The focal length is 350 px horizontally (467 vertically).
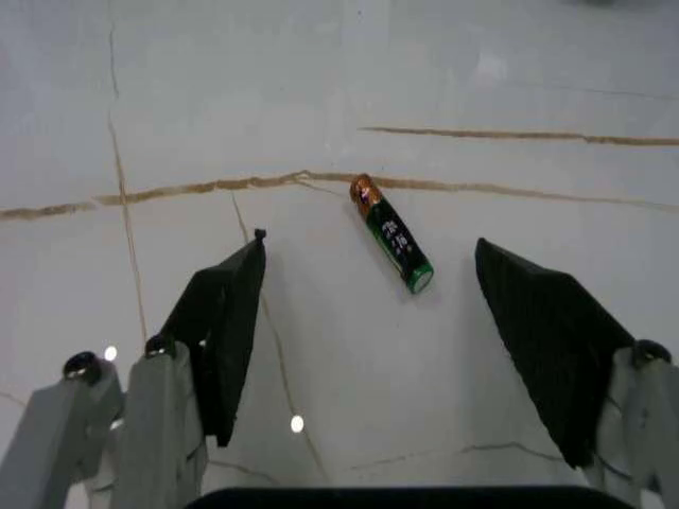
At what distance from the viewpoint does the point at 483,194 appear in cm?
13.6

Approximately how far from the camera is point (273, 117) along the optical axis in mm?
163

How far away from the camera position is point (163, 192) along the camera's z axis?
14.0 cm

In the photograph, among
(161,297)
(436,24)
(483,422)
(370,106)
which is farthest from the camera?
(436,24)

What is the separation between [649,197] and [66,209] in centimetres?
23.2

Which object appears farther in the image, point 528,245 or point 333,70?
point 333,70

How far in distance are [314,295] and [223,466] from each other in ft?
0.152

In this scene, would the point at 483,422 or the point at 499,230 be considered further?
the point at 499,230

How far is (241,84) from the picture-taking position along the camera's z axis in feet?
0.580

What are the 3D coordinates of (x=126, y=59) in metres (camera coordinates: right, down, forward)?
(-0.118, -0.082, 0.190)

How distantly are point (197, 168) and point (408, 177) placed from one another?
9.0 centimetres

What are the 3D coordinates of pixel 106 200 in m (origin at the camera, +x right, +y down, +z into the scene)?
(-0.094, -0.016, 0.138)

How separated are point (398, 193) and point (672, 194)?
10.8cm

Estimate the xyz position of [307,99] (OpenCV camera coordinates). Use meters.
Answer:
(-0.015, -0.058, 0.170)

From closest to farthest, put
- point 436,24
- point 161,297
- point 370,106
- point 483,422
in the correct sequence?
point 483,422, point 161,297, point 370,106, point 436,24

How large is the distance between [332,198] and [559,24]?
17.3 centimetres

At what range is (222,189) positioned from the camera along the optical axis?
5.52 inches

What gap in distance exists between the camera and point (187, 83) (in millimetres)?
178

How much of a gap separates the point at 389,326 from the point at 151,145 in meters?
0.123

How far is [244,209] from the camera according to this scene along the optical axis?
0.134 m

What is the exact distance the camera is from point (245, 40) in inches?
7.83

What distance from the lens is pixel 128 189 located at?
0.141 m
